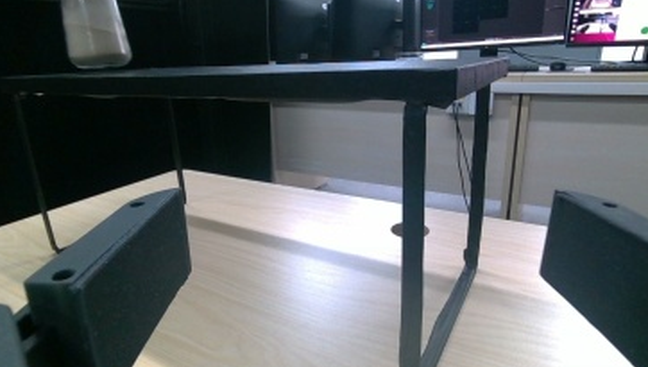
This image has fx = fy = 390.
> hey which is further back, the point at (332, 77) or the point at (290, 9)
the point at (290, 9)
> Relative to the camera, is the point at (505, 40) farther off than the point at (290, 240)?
yes
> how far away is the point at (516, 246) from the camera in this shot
1.6 feet
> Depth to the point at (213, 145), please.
5.5 feet
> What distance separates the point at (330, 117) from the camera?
7.3 feet
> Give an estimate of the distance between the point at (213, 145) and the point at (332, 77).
5.1 feet
